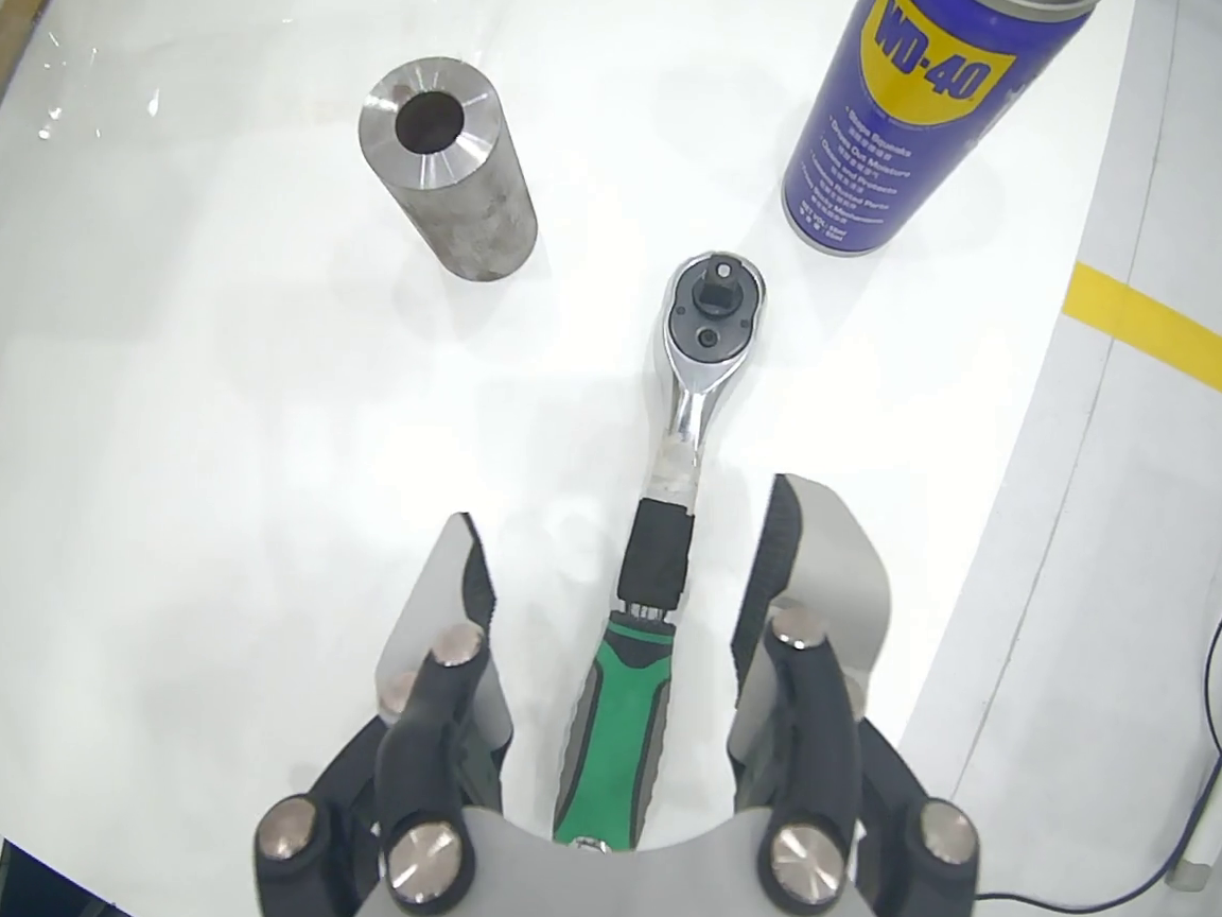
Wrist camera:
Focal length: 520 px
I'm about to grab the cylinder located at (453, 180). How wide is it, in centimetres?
4 centimetres

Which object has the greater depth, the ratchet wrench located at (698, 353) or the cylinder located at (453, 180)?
Probably the ratchet wrench.

